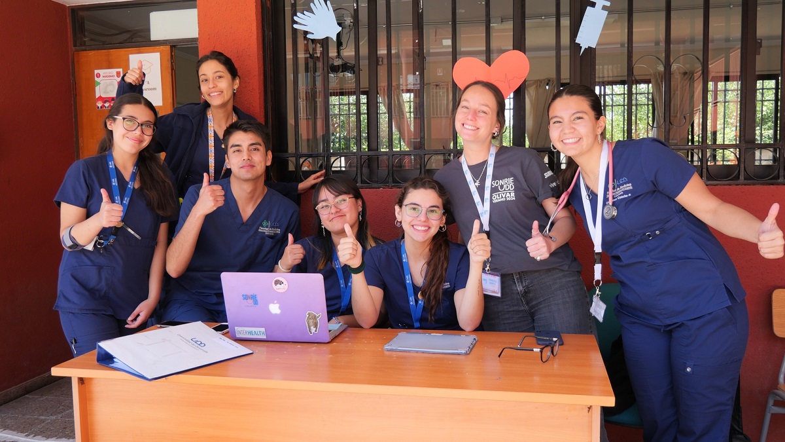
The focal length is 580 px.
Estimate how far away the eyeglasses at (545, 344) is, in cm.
174.3
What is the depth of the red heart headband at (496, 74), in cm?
295.5
